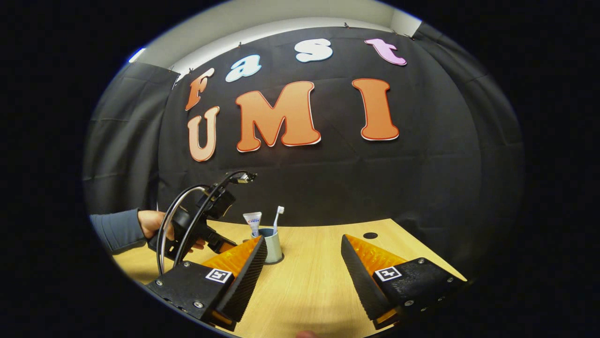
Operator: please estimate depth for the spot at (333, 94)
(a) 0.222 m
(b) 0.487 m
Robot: (b) 0.487 m
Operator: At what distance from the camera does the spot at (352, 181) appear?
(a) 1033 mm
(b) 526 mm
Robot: (b) 526 mm
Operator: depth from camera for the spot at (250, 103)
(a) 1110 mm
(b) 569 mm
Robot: (b) 569 mm
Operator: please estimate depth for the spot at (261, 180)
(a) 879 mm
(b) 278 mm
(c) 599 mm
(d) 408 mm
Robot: (c) 599 mm
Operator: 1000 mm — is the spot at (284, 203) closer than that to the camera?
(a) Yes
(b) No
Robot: (a) Yes
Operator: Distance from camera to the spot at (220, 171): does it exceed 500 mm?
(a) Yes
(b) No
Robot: (a) Yes
